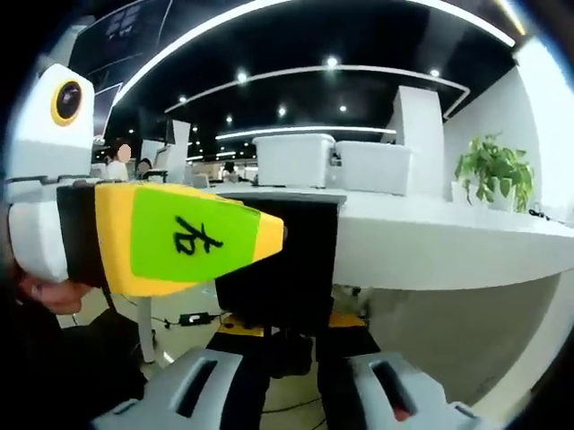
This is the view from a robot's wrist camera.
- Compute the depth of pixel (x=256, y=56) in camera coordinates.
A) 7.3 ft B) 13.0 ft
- A
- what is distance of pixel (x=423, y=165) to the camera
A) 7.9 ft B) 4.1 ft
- A
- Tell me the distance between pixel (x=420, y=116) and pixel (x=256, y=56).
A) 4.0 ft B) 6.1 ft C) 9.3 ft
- C
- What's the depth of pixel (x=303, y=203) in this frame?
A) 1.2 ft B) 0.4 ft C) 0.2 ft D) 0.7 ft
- C
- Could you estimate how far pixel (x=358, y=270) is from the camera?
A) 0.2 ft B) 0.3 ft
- A
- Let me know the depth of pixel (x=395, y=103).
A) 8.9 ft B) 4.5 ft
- A
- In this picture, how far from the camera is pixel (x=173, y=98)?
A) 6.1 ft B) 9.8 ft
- B
